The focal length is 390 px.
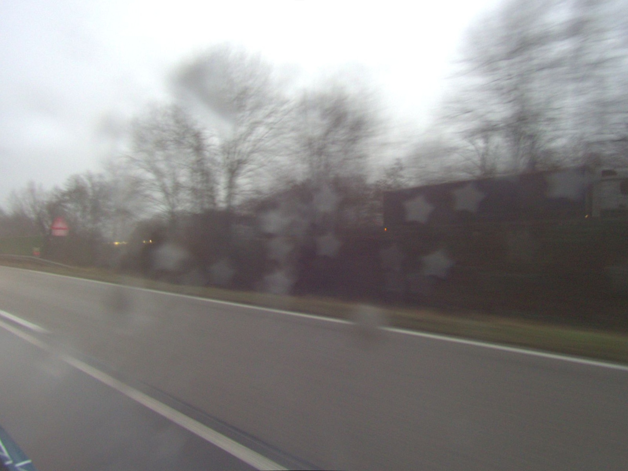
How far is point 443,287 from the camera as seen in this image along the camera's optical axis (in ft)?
34.6

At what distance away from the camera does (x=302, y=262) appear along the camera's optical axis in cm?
1418

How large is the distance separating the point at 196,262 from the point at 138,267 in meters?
5.48

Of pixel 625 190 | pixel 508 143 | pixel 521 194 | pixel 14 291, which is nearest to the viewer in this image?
pixel 625 190

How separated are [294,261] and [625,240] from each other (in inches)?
359

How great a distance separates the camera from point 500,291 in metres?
9.52

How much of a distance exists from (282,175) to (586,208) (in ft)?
34.7

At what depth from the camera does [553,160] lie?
32.7ft

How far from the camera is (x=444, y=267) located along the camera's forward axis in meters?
11.0

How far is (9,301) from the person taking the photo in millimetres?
9503

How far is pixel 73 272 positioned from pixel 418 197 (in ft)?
51.5

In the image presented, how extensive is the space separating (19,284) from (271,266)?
8.68 meters

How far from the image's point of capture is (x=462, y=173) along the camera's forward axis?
502 inches

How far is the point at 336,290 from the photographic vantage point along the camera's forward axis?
46.5 ft

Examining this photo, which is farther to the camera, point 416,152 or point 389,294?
point 416,152

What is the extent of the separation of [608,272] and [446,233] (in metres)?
3.50

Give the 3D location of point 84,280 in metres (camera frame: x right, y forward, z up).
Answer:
(-8.73, 14.60, -1.65)

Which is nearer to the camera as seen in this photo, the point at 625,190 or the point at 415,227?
the point at 625,190

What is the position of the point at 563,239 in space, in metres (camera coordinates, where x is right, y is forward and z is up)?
(6.05, 9.71, -0.10)

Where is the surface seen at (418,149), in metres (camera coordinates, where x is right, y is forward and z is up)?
(3.46, 13.11, 2.78)

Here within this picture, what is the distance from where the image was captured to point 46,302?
934 cm

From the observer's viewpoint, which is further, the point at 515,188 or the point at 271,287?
the point at 271,287

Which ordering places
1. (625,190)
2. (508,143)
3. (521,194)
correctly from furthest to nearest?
(508,143), (521,194), (625,190)
